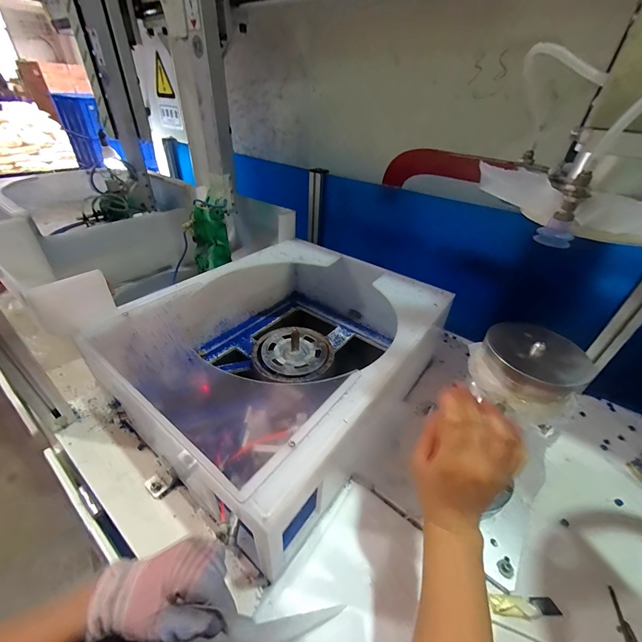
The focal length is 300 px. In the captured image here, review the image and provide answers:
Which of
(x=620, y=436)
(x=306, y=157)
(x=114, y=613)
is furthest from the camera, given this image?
(x=306, y=157)

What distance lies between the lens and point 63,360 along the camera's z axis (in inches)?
26.40

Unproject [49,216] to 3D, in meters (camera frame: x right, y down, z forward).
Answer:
(-0.960, -0.370, 1.064)

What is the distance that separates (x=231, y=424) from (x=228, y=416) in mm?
16

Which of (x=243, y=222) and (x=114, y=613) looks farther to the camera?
(x=243, y=222)

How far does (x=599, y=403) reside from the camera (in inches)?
26.38

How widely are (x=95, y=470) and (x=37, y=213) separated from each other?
1.03 metres

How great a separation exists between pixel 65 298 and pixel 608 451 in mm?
1010

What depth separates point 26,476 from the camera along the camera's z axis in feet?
4.53

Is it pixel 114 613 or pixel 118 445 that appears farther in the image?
pixel 118 445

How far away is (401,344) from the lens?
1.653 feet

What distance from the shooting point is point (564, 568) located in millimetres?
426

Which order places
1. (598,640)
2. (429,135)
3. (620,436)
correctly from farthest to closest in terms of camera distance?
1. (429,135)
2. (620,436)
3. (598,640)

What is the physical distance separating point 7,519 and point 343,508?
1.79 metres

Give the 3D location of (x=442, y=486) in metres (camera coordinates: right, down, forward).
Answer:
(0.121, 0.165, 0.301)

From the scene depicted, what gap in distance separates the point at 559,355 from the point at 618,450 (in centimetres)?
44.1

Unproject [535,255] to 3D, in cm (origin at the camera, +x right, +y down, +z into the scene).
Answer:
(55.5, -17.0, 78.0)

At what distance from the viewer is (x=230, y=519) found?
1.361 ft

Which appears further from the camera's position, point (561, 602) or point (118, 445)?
point (118, 445)

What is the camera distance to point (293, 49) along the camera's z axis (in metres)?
0.89

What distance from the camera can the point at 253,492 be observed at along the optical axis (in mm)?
304

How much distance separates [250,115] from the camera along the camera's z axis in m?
1.15

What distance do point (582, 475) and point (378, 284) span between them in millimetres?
512
